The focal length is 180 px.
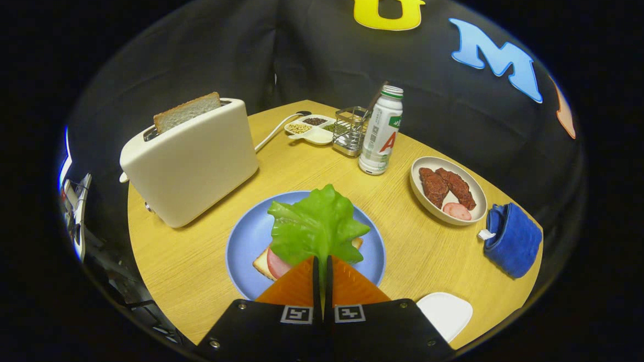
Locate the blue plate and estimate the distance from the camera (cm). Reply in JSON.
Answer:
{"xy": [242, 241], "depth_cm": 20.7}

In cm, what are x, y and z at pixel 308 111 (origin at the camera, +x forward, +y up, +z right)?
(62.8, 30.6, -5.1)

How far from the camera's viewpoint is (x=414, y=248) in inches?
8.90

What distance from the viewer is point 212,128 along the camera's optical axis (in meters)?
0.202

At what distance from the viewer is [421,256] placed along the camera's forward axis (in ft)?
0.704

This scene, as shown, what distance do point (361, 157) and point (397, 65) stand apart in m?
0.456

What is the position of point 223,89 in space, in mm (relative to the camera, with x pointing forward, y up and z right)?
(644, 510, -474)

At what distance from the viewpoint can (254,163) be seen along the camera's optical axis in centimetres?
31.2

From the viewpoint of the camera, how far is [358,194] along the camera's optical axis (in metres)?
0.312

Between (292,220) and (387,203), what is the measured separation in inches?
7.71

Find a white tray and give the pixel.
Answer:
(449,312)

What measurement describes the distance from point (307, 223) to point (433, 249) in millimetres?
217

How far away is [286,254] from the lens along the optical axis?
0.152 metres

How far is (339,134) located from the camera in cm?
39.9

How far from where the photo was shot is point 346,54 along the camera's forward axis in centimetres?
51.4

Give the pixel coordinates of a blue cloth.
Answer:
[511, 238]

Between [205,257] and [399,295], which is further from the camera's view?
[205,257]

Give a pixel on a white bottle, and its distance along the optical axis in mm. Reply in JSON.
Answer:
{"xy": [381, 131], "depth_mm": 286}

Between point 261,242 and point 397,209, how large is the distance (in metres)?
0.229

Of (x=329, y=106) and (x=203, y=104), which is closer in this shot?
(x=203, y=104)

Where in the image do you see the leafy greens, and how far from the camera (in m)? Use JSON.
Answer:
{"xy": [316, 224], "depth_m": 0.161}

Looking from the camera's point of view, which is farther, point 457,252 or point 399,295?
point 457,252

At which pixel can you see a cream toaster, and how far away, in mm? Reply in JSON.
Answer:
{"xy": [190, 162], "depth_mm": 193}
